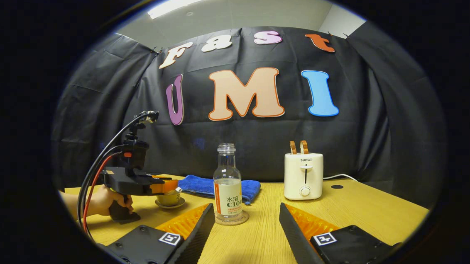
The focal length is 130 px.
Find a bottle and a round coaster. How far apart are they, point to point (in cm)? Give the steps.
Bottle: pixel (226, 175), depth ≈ 28.1 cm
Round coaster: pixel (244, 217), depth ≈ 30.8 cm
Difference in the image plane ≈ 14.4 cm
Depth difference = 30.8 − 28.1 = 2.7 cm
Total distance = √(difference in the image plane² + depth difference²) = √(14.4² + 2.7²) = 14.7 cm
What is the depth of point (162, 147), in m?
0.70
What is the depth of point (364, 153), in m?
0.52
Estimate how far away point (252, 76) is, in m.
0.61
